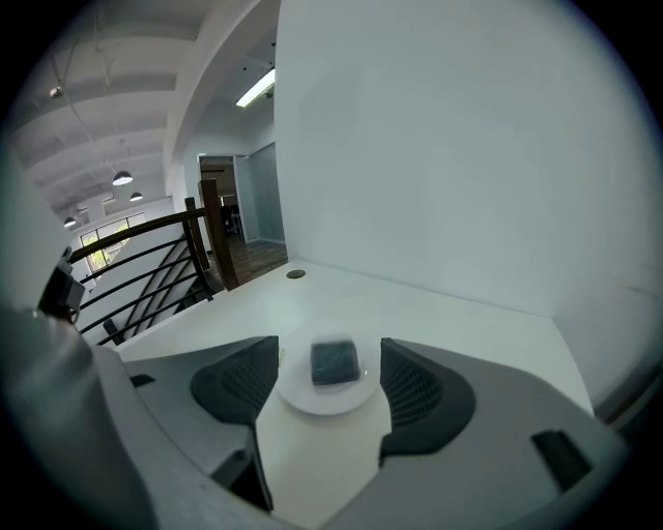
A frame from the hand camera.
[INFO] range delta the point at (242, 160) minus the point at (394, 265): 2.9 meters
[INFO] camera range to the point at (239, 217): 4.1 meters
[INFO] closest between the point at (249, 216) and the point at (378, 288): the point at (378, 288)
[INFO] farthest of the point at (239, 164) and the point at (380, 222): the point at (239, 164)
[INFO] estimated 3D distance, the point at (239, 164) to the point at (378, 288): 4.7 meters
[INFO] the point at (249, 216) distance from the point at (394, 265): 4.7 meters
